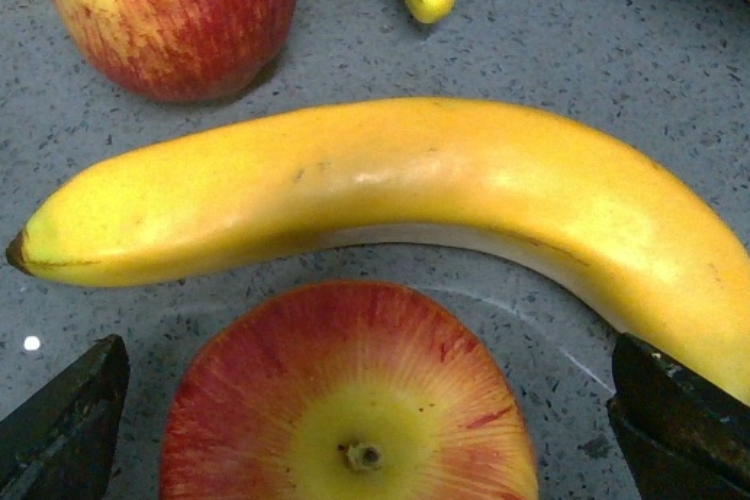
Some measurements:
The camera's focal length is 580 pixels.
The gripper needs to line up with the banana at pixel column 521, row 184; what side-to-side move does that take? Use centimeters. No need to be exact. Format: JSON Use signs: + is left.
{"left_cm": -4}
Tell me the along-axis distance from the gripper's tips to the banana at pixel column 521, row 184. Use centimeters. No need to be exact. Format: JSON
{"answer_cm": 4}
The banana at pixel column 521, row 184 relative to the end effector axis, up/down, as seen from the wrist camera? Use centimeters. No need to be exact. Format: JSON Use signs: + is down.
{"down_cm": -1}
